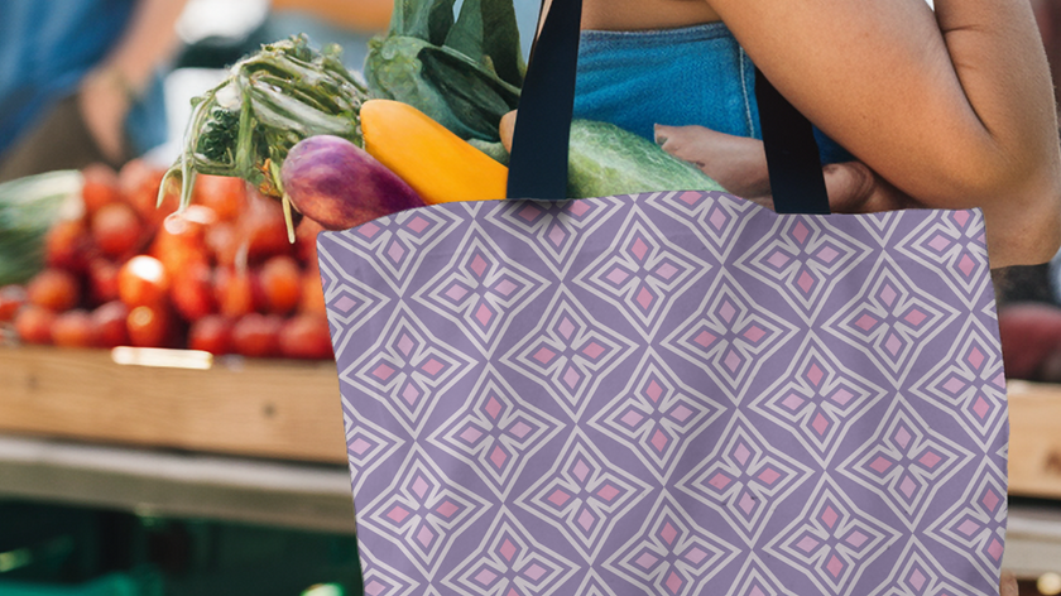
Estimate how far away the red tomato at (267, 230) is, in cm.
342.0
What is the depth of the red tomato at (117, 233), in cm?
355.5
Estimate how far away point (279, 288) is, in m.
3.27
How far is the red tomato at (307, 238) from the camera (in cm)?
344.7
